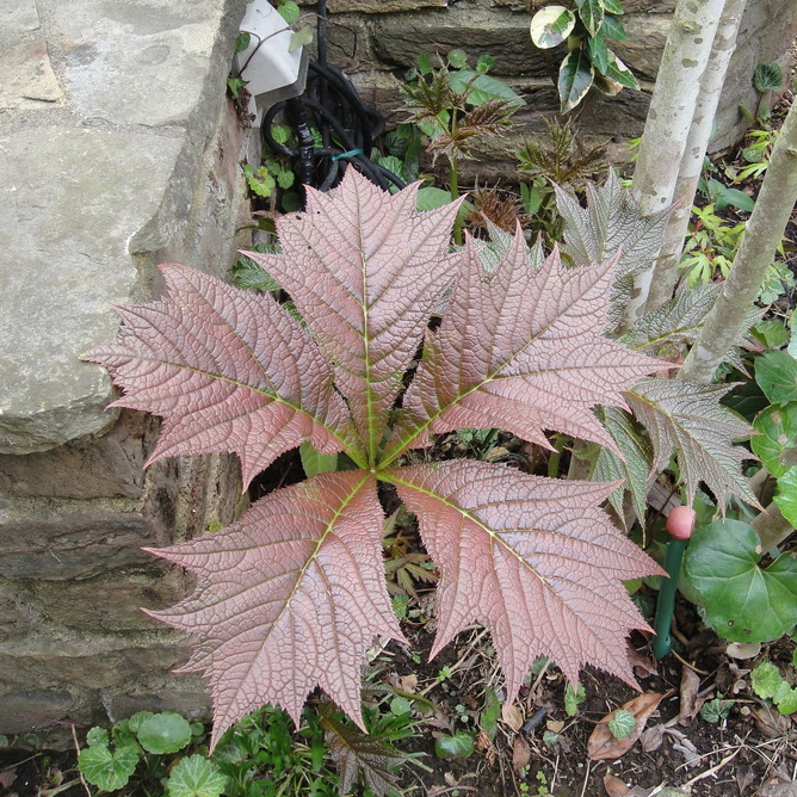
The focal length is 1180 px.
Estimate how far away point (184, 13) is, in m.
1.228
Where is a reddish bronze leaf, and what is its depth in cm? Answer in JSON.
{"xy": [350, 403], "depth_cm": 96.7}
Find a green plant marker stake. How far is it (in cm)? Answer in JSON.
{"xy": [672, 579], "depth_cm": 116.3}
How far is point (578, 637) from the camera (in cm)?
86.9
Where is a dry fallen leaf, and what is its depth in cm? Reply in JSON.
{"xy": [622, 746], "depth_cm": 121.1}
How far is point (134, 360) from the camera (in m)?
0.882
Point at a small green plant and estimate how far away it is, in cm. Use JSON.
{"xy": [585, 12], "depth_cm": 147.9}
